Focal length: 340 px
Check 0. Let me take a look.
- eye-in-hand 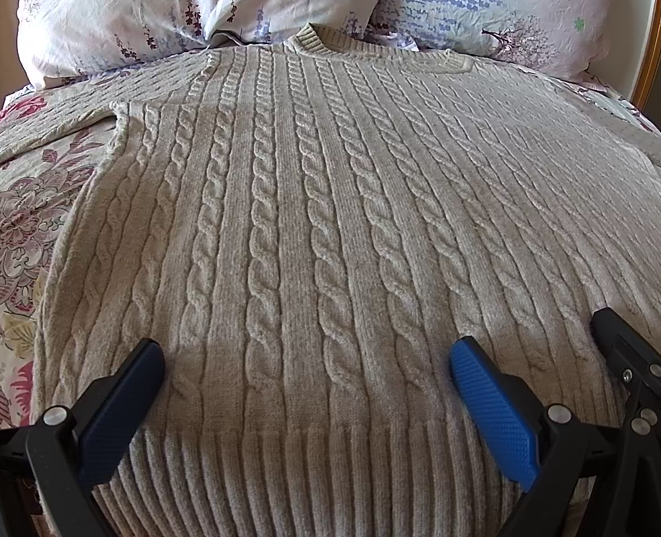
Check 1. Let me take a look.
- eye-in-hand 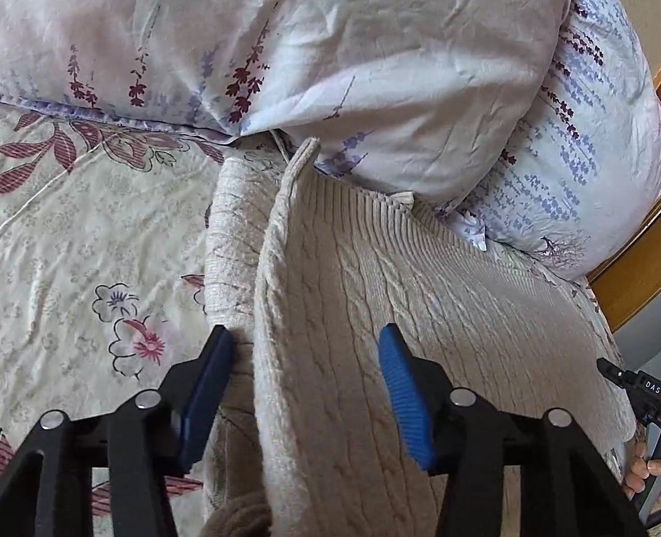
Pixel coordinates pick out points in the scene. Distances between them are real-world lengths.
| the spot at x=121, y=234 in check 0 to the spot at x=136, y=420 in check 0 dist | 92 millimeters |
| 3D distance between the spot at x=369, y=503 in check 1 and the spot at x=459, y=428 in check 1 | 51 millimeters |
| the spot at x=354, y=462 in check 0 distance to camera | 87 millimeters |
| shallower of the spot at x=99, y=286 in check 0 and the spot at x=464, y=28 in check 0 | The spot at x=99, y=286 in check 0 |
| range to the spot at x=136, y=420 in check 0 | 77 millimeters |
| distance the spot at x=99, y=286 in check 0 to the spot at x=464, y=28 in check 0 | 503 millimeters |
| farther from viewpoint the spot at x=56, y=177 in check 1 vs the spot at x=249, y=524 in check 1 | The spot at x=56, y=177 in check 1 |
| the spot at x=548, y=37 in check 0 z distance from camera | 344 millimeters |
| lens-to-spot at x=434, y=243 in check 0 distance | 141 millimeters |
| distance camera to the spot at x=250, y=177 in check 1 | 170 millimeters |
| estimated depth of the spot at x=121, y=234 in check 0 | 135 millimeters |
